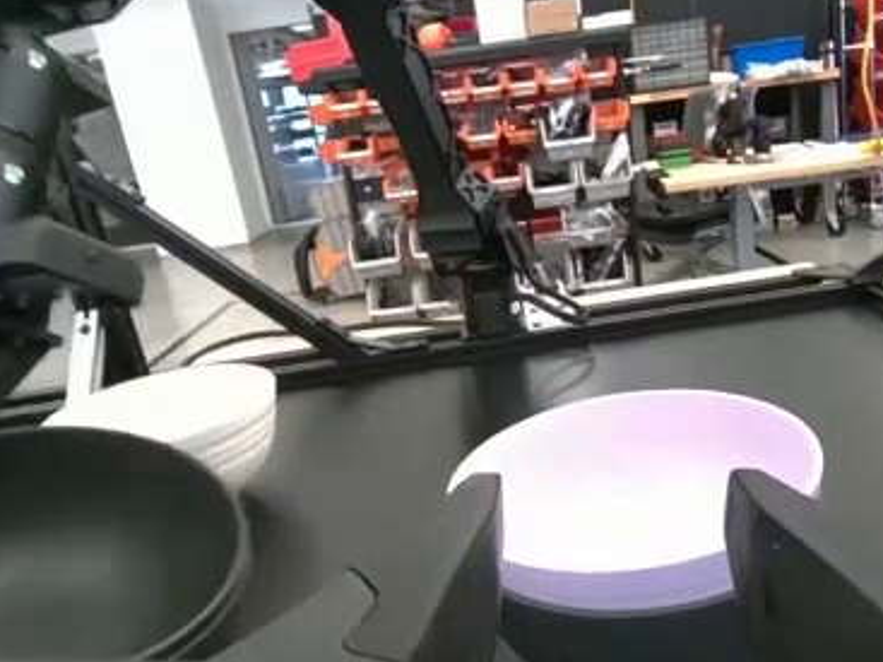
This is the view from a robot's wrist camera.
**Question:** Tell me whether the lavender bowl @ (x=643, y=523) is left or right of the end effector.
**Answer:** It's right for the lavender bowl @ (x=643, y=523).

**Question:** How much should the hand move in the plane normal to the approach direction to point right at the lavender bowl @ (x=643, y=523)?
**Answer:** Go 3.7 centimeters right and 13.7 centimeters down.

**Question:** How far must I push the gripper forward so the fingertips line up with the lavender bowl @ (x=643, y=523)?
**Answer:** Roughly 21.4 centimeters ahead of the tips.

